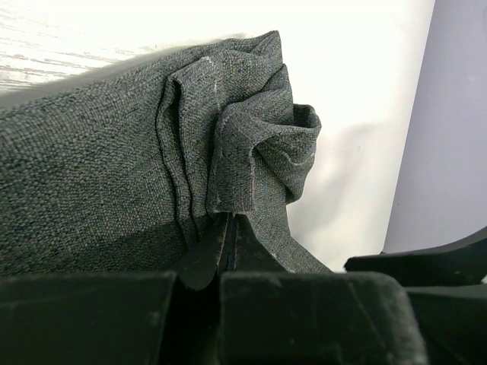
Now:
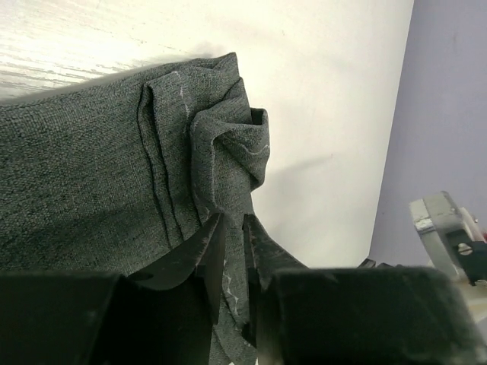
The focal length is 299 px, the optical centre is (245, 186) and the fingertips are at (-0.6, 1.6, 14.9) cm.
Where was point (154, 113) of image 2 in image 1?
[180, 118]
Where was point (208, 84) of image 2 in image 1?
[247, 74]
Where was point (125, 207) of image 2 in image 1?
[140, 246]
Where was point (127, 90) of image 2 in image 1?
[144, 87]
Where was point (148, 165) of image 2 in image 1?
[169, 186]
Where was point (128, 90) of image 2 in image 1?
[145, 86]
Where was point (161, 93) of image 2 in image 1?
[192, 91]
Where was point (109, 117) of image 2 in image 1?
[119, 129]
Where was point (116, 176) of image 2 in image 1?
[129, 207]
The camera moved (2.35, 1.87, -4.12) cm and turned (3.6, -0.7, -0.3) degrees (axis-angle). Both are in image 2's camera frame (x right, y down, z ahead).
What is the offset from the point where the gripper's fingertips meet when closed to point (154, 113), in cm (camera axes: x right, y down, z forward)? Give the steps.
Match in image 1: (180, 118)
Lens distortion: small
Corrected for the turn = (180, 118) rotated by (-3.6, 0.7, 0.3) degrees = (185, 137)
Disparity in x = 185 - 154 = 31 px
Pixels from centre = 185 - 245 = -60 px
Depth = (focal length * move right - pixels from centre * move ahead) / disparity = (299 * 2.35 - (-60) * (-4.12)) / 31 = (702.65 - 247.2) / 31 = 455.45 / 31 = 14.7 cm
Right of the camera = (x - centre x) * depth / focal length = (154 - 245) * 14.7 / 299 = -4.5 cm
Down from the camera = (y - centre y) * depth / focal length = (113 - 186) * 14.7 / 299 = -3.6 cm
Offset = (right, down, depth) - fingertips = (-4.5, -3.6, 14.7) - (-0.6, 1.6, 14.9) = (-3.9, -5.2, -0.2) cm
Would closing now pinch that exact spot? no
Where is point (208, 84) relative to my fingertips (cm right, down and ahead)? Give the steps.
Match in image 1: (247, 74)
Lens distortion: small
Corrected for the turn = (247, 74) rotated by (-3.6, 0.7, 0.3) degrees = (251, 95)
Disparity in x = 251 - 208 = 43 px
Pixels from centre = 251 - 245 = 6 px
Depth = (focal length * move right - pixels from centre * move ahead) / disparity = (299 * 2.35 - 6 * (-4.12)) / 43 = (702.65 - (-24.72)) / 43 = 727.37 / 43 = 16.9 cm
Right of the camera = (x - centre x) * depth / focal length = (208 - 245) * 16.9 / 299 = -2.1 cm
Down from the camera = (y - centre y) * depth / focal length = (84 - 186) * 16.9 / 299 = -5.8 cm
Offset = (right, down, depth) - fingertips = (-2.1, -5.8, 16.9) - (-0.6, 1.6, 14.9) = (-1.5, -7.4, 2.0) cm
Would closing now pinch that exact spot? no
